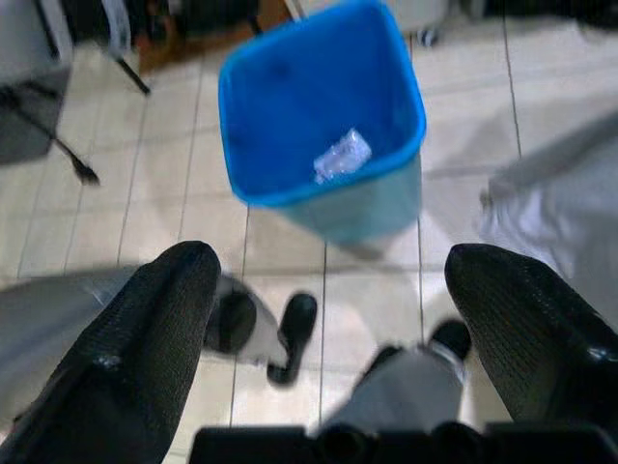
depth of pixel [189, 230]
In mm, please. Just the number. 913
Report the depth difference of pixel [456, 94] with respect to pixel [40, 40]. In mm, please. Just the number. 554
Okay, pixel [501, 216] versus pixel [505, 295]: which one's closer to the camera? pixel [505, 295]
